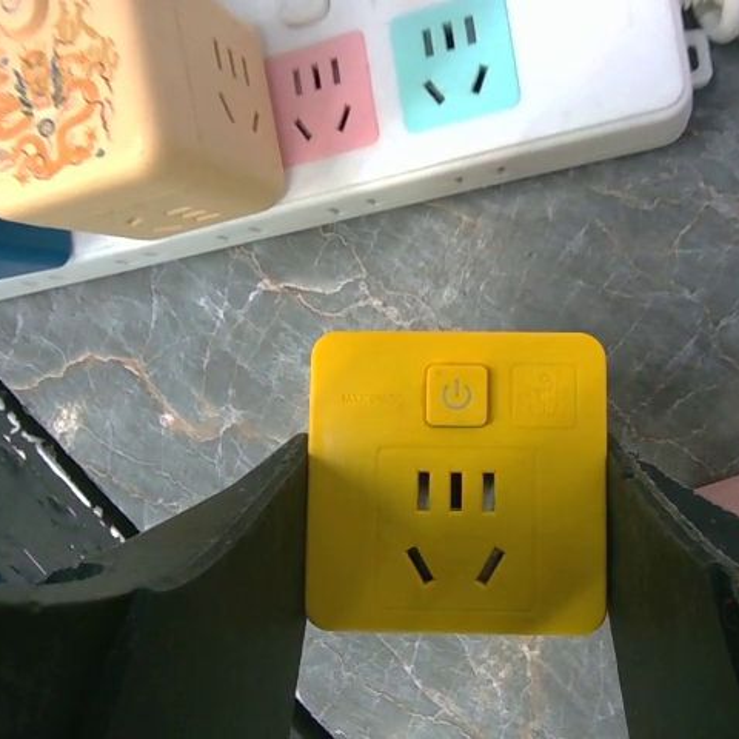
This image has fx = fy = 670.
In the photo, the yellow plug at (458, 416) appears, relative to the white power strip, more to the left.
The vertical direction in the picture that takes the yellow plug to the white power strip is up.
